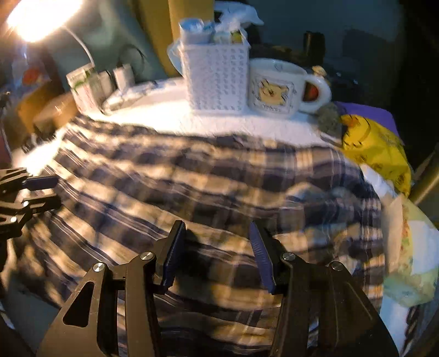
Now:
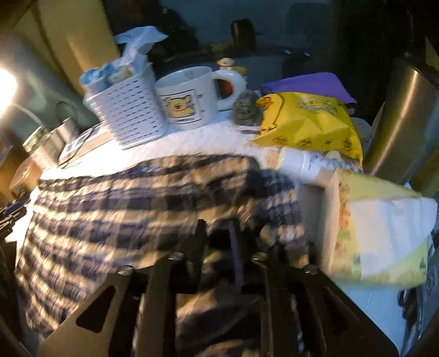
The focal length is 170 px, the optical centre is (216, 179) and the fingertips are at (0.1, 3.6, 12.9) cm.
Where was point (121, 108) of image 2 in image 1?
[215, 70]
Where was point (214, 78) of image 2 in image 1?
[306, 80]
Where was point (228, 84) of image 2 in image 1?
[315, 90]
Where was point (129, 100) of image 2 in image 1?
[226, 65]
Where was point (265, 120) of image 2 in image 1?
[350, 136]
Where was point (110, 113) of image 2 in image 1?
[200, 71]
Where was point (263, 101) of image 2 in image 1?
[349, 119]
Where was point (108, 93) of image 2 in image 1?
[208, 50]
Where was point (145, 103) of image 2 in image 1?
[242, 77]
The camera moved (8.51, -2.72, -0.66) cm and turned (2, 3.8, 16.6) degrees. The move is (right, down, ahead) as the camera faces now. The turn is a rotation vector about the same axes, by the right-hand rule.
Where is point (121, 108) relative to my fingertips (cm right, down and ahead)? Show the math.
In image 1: (215, 70)
Lens distortion: too large to triangulate
Depth ≈ 20.9 cm
Right of the camera ≈ -14.3 cm
Down from the camera ≈ -10.7 cm
From the fingertips = (right, down, depth) - fingertips = (-14.3, -10.7, 20.9) - (0.1, 3.6, 12.9) = (-14.4, -14.3, 8.0) cm
Would closing now pinch that exact spot? no
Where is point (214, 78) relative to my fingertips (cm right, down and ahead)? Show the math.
In image 1: (306, 80)
Lens distortion: too large to triangulate
Depth ≈ 23.0 cm
Right of the camera ≈ -0.3 cm
Down from the camera ≈ -15.6 cm
From the fingertips = (right, down, depth) - fingertips = (-0.3, -15.6, 23.0) - (0.1, 3.6, 12.9) = (-0.4, -19.2, 10.1) cm
Would closing now pinch that exact spot? no
